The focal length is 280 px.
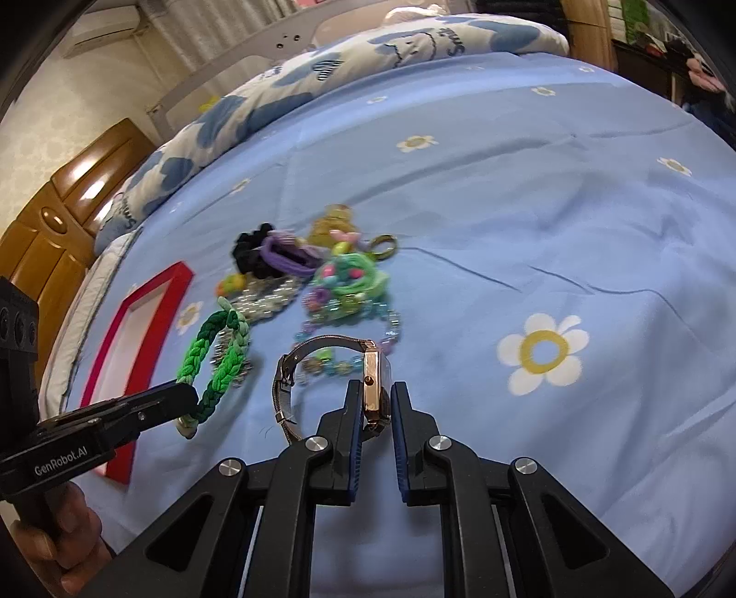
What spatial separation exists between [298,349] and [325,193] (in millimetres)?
217

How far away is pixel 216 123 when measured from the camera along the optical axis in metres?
0.653

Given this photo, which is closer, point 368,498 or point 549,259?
point 368,498

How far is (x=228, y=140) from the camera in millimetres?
689

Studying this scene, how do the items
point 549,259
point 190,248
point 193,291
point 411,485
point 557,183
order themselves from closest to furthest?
1. point 411,485
2. point 549,259
3. point 557,183
4. point 193,291
5. point 190,248

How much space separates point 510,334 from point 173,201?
0.962 metres

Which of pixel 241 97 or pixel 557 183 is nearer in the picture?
pixel 557 183

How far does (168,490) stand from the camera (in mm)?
144

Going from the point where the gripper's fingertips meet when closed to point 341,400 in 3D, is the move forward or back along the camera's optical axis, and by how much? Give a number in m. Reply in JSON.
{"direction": "forward", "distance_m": 0.021}

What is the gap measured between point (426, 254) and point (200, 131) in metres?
0.947

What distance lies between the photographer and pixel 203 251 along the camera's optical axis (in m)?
0.350

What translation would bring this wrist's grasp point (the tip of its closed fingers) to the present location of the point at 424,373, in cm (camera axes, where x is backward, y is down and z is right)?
(-1.2, -0.7, 2.5)

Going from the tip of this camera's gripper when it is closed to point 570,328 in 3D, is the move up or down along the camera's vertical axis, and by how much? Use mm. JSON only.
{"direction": "up", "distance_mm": 31}

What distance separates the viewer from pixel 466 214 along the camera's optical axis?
19.9 cm

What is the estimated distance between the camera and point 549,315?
128mm

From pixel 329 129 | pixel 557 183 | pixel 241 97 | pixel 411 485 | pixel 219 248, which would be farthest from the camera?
pixel 241 97

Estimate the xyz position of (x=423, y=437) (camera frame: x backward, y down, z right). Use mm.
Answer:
(-84, 39, 16)

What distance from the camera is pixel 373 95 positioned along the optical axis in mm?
515

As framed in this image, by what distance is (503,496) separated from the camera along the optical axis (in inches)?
2.45

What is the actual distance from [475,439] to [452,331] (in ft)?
0.194

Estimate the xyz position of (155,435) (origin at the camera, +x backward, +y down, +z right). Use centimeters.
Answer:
(-18.3, 10.8, -19.7)

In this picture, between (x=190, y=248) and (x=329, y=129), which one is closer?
(x=190, y=248)

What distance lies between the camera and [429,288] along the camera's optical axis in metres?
0.172

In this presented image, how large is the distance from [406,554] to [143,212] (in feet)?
3.772

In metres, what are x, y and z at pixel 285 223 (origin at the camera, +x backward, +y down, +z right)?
(-0.291, -0.102, -0.098)

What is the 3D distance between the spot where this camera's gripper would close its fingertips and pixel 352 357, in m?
0.039

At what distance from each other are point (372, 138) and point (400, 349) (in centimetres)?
33.7
